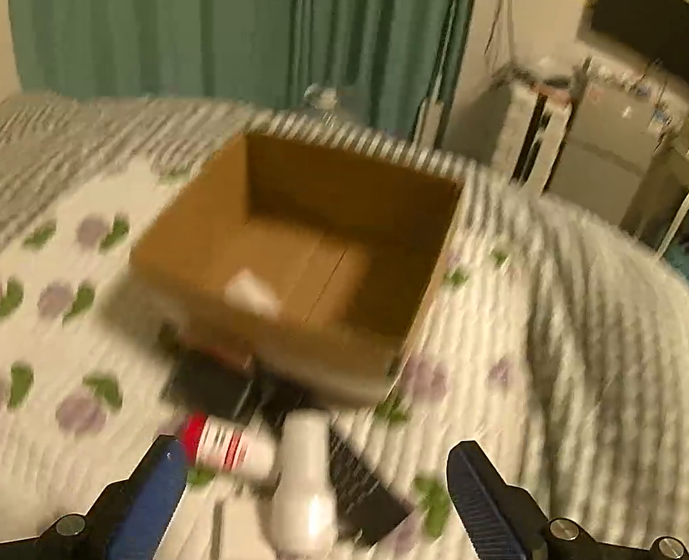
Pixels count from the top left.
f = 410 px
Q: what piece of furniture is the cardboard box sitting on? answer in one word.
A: bed
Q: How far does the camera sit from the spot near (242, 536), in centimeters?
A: 23.7 cm
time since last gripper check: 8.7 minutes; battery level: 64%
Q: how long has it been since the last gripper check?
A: it's been 8.7 minutes since the last gripper check.
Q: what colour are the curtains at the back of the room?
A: bluish green
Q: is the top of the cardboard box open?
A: yes, the box is open at the top.
